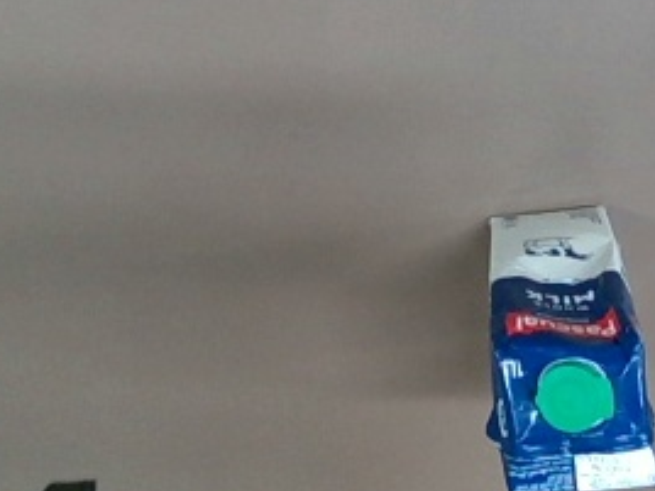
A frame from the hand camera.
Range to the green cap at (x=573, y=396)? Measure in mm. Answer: I'd say 425 mm.
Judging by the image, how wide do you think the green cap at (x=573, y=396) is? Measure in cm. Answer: I'd say 3.4 cm.
